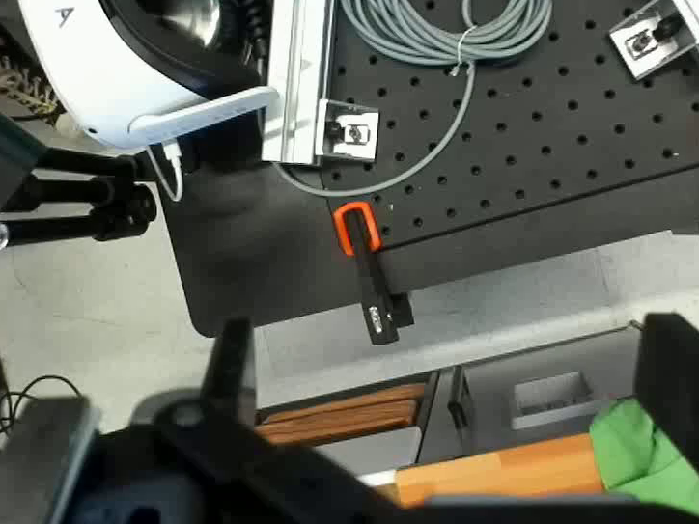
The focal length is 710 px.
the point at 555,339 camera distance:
1.25 meters.
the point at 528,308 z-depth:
1.26 meters.
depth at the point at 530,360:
1.12 meters.
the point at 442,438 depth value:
0.83 meters.
